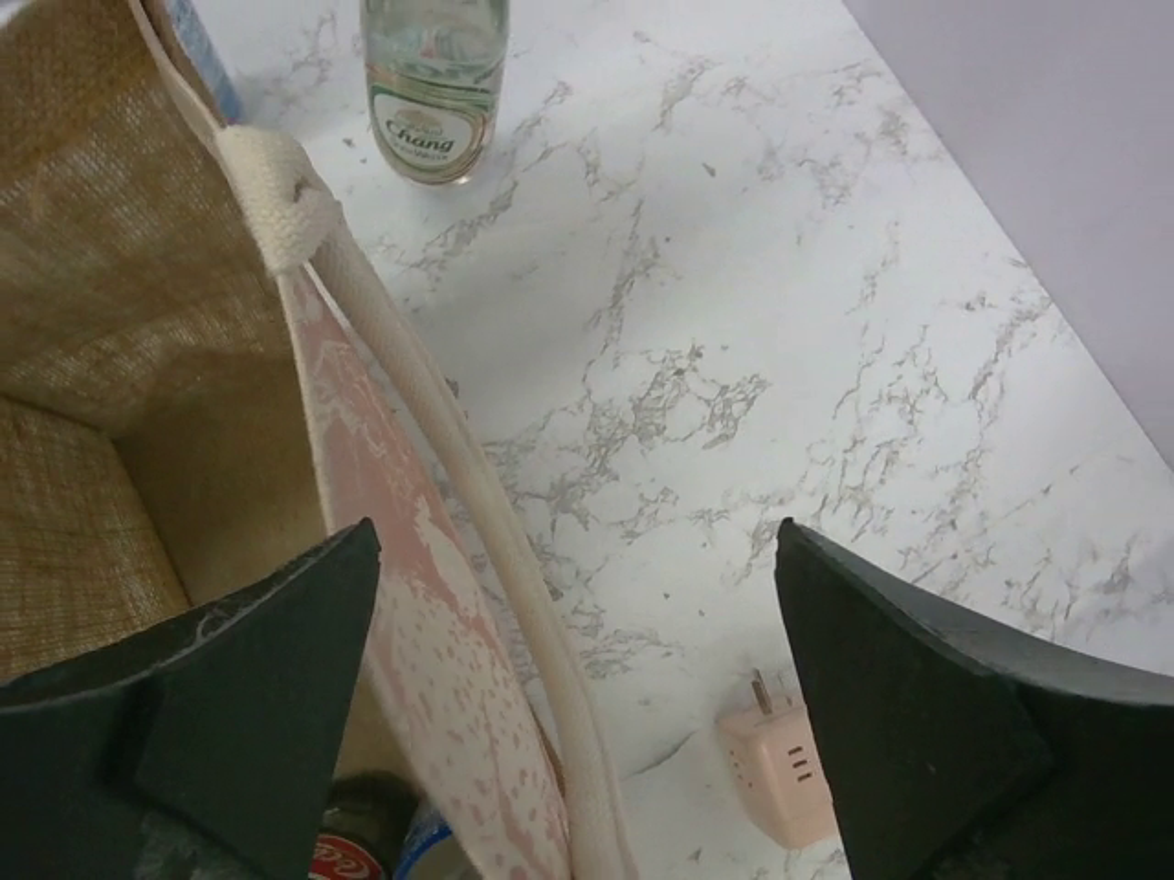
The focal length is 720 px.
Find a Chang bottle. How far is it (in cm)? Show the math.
Location: (433, 83)
Edge pixels: (367, 92), (499, 92)
Apparent size = 499 − 367 = 132 px
Actual size ≈ 5.9 cm
Depth = focal length × actual size ÷ apparent size = 720 × 5.9 ÷ 132 = 32.2 cm
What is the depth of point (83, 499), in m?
0.332
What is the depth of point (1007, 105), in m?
0.457
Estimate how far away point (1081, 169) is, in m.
0.436
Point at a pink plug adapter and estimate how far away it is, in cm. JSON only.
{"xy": [789, 780], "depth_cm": 34.2}
